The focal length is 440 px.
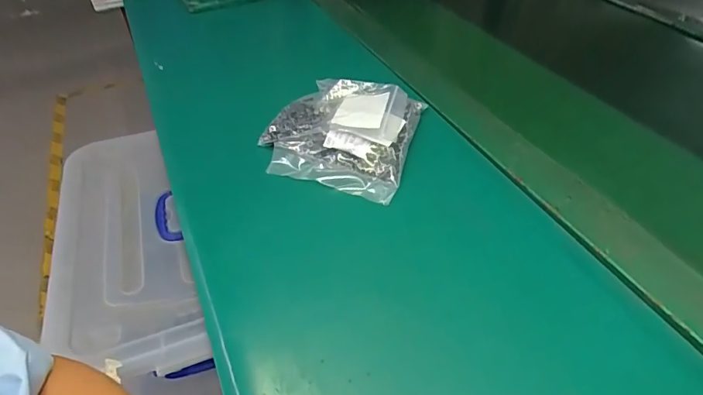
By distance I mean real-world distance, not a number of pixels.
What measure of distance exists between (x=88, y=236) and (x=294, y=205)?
62.9 cm

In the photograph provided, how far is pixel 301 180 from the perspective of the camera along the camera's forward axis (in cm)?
43.3

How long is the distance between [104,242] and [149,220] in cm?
9.0

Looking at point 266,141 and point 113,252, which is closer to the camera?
point 266,141

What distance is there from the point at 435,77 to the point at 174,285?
72.3 centimetres

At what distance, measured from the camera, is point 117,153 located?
3.302 ft

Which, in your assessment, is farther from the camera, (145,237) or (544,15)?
(544,15)

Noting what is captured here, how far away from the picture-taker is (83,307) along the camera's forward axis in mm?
745

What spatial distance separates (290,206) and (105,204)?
25.65 inches

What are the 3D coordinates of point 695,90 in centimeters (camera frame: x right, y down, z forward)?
(60.2, -18.8, 77.3)

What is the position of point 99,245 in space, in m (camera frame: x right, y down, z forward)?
(-0.487, 0.092, 0.854)

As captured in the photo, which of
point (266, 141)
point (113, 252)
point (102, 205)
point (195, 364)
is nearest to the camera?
point (266, 141)

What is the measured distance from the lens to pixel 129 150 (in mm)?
1006

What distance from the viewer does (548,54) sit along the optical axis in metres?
1.161

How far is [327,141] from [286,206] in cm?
8.0

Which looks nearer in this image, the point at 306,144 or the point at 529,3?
the point at 306,144

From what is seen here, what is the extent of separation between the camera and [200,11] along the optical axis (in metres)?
0.800

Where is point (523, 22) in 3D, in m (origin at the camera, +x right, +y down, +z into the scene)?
(0.418, -0.424, 1.072)

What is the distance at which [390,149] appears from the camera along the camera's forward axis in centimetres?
43.9

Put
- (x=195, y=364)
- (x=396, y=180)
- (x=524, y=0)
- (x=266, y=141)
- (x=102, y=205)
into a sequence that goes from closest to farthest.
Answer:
(x=396, y=180) < (x=266, y=141) < (x=195, y=364) < (x=102, y=205) < (x=524, y=0)

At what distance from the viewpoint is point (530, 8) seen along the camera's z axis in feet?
3.441

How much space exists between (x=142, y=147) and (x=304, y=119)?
2.265ft

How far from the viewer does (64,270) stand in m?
0.810
